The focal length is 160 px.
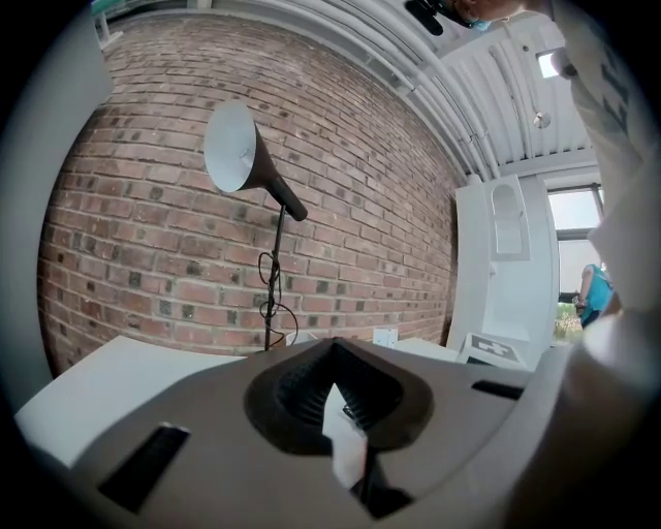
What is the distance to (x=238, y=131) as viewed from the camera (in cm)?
19.3

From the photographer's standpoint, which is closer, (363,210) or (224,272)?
(224,272)

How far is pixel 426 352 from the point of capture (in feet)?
1.781

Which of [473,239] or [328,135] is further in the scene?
[473,239]

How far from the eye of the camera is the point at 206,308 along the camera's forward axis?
336 millimetres

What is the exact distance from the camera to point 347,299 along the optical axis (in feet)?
1.864

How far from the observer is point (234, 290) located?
0.378m

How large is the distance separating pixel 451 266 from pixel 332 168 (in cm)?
125.8

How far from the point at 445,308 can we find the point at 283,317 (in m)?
1.278

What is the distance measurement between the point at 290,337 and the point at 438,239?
1129 millimetres

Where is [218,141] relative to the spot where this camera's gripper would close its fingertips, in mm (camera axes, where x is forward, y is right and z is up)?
(88, -210, 271)

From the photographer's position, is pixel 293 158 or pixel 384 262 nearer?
pixel 293 158

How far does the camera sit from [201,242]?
334 mm

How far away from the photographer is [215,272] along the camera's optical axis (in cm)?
35.2

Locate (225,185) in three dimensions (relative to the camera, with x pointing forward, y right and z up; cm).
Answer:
(22.9, -18.9, 13.7)

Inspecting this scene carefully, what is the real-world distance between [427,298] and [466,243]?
1.908ft

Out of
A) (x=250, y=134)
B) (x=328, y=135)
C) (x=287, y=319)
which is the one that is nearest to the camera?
(x=250, y=134)

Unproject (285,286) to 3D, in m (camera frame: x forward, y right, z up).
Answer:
(0.452, -0.138, -0.073)

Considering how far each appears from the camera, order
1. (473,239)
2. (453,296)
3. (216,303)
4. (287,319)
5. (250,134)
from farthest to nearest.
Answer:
(453,296), (473,239), (287,319), (216,303), (250,134)

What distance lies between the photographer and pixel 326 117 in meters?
0.523

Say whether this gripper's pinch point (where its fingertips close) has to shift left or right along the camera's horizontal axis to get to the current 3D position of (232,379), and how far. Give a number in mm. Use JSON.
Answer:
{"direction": "left", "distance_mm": 49}

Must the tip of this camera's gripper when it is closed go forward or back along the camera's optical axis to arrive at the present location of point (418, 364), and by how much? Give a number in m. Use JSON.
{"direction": "back", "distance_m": 0.048}

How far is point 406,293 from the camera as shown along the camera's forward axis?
76.7cm

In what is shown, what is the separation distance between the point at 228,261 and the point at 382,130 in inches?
39.41

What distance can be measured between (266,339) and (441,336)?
137.3cm

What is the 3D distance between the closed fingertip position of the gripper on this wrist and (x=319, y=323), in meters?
0.429

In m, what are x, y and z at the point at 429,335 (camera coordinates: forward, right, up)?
(0.939, 0.689, -0.518)
